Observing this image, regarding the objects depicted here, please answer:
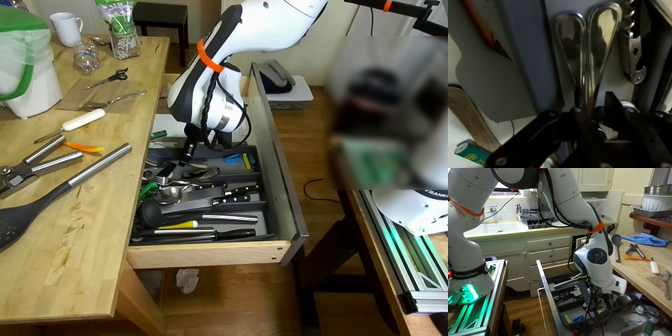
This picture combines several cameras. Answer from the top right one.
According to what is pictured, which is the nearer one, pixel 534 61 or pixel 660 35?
pixel 534 61

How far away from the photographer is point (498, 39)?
12.7cm

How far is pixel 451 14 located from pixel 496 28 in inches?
1.13

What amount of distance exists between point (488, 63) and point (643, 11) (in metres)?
0.128

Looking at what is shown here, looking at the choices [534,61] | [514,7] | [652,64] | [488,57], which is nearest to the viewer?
[514,7]

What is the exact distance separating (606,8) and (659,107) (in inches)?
5.92

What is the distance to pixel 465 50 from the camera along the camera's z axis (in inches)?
5.19

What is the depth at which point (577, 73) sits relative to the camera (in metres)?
0.153

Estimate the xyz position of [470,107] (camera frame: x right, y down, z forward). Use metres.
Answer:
(-0.097, 0.026, 0.188)

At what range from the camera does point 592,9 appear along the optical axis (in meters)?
0.124

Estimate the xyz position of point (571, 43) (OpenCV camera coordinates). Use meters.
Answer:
(0.009, -0.032, 0.136)

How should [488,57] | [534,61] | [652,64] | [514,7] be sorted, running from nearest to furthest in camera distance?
[514,7]
[534,61]
[488,57]
[652,64]

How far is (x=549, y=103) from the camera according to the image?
150mm

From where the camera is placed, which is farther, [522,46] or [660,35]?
[660,35]

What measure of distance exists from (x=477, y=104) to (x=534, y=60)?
0.090 metres

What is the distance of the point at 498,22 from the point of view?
118 millimetres

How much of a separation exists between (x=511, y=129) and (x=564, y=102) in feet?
0.279

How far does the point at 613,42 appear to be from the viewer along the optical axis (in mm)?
141

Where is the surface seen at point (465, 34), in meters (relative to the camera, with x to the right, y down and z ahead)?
(-0.068, -0.036, 0.124)

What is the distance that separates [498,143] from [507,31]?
197mm

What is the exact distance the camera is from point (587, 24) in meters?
0.129

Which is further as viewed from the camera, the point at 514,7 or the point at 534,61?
the point at 534,61

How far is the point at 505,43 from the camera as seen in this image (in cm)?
12.8
